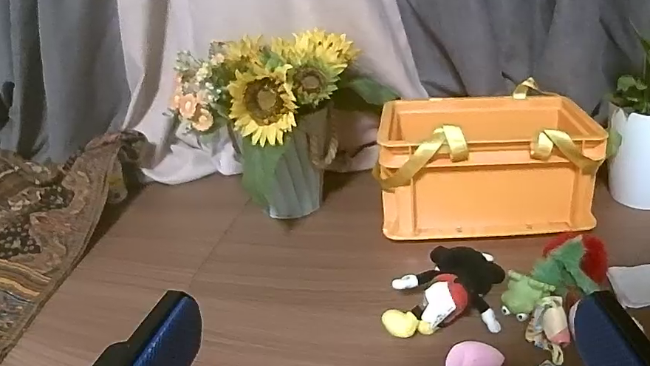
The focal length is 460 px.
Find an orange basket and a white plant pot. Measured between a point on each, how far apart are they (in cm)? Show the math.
Orange basket: at (473, 167), depth ~ 54.3 cm
White plant pot: at (645, 167), depth ~ 58.1 cm
Offset in the image plane ~ 26.8 cm
Depth offset = 58.1 - 54.3 = 3.8 cm
Total distance = sqrt(offset in the image plane**2 + depth offset**2) = sqrt(26.8**2 + 3.8**2) = 27.1 cm
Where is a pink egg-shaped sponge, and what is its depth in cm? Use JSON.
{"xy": [473, 361], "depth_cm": 36.5}
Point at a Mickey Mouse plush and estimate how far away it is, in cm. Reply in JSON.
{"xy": [464, 274], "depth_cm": 45.3}
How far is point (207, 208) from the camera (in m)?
0.71
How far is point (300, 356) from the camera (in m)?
0.41
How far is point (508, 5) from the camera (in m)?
0.67
